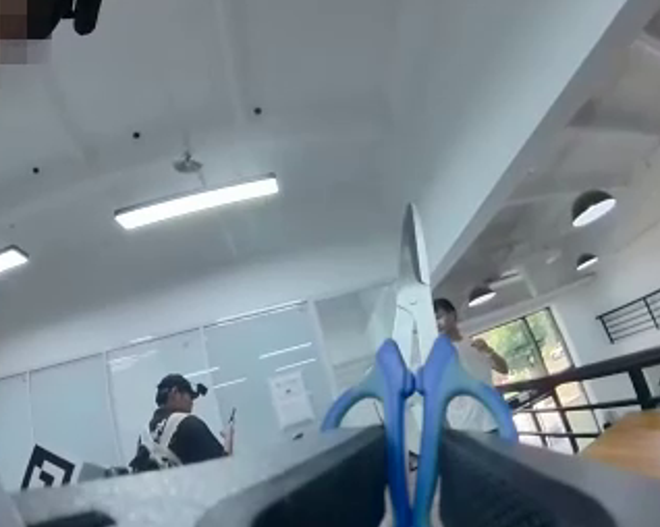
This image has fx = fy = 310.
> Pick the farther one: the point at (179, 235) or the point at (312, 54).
the point at (179, 235)
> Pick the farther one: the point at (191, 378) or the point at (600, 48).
the point at (191, 378)
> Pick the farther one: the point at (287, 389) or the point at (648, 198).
the point at (648, 198)
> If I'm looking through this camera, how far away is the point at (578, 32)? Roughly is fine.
0.8 m
